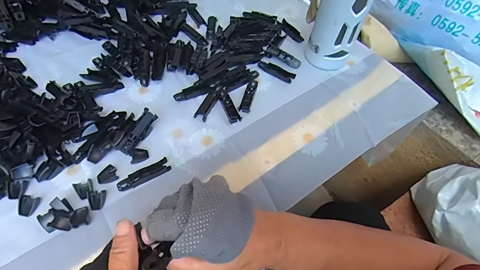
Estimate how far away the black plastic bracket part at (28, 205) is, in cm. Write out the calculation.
Edge pixels: (18, 201), (40, 201)
Real size: about 2.5 cm
Size in the image = 40 - 18 = 22 px
Focal length: about 290 px
Depth = focal length * real size / size in the image = 290 * 2.5 / 22 = 33.0 cm
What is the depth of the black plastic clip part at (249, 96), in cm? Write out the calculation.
Edge pixels: (253, 80), (243, 112)
Real size: about 5.1 cm
Size in the image = sqrt((253 - 243)^2 + (112 - 80)^2) = 34 px
Depth = focal length * real size / size in the image = 290 * 5.1 / 34 = 43.5 cm
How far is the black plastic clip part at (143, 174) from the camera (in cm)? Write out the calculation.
Edge pixels: (116, 186), (167, 161)
Real size: about 7.0 cm
Size in the image = sqrt((167 - 116)^2 + (186 - 161)^2) = 57 px
Depth = focal length * real size / size in the image = 290 * 7.0 / 57 = 35.6 cm
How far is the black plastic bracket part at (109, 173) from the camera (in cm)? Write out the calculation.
Edge pixels: (96, 176), (116, 170)
Real size: about 2.5 cm
Size in the image = sqrt((116 - 96)^2 + (176 - 170)^2) = 21 px
Depth = focal length * real size / size in the image = 290 * 2.5 / 21 = 34.5 cm
